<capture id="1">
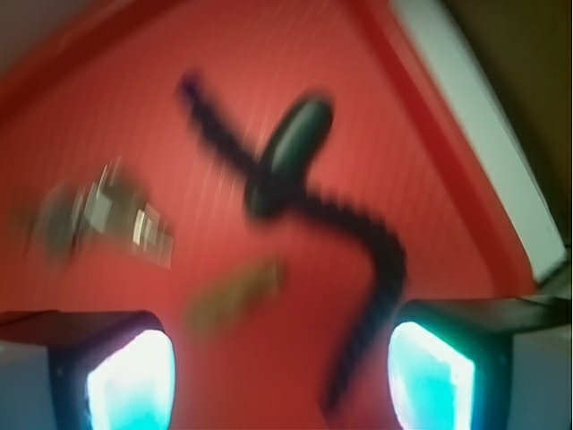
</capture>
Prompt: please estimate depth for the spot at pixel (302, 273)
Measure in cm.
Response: around 18.1cm

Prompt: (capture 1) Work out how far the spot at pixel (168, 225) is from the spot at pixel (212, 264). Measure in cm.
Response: around 3.6cm

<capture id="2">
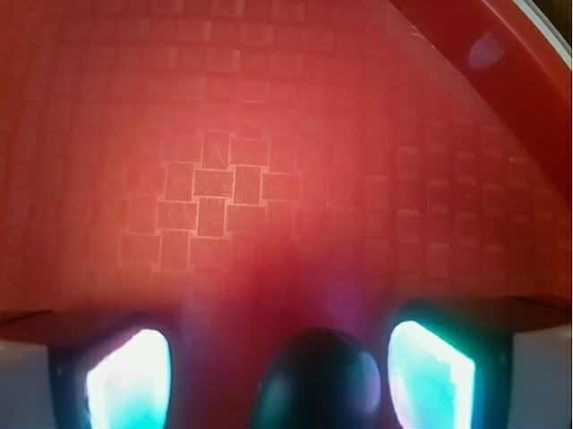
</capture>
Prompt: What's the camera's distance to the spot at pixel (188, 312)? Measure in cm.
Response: around 9.0cm

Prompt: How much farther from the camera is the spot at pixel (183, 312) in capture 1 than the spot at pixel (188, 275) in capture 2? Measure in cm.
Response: 8.8cm

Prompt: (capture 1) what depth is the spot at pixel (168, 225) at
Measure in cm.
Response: around 18.1cm

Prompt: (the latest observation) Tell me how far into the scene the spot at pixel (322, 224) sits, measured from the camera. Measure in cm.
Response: around 9.5cm

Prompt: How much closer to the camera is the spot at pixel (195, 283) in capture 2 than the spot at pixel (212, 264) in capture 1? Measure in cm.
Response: 9.0cm

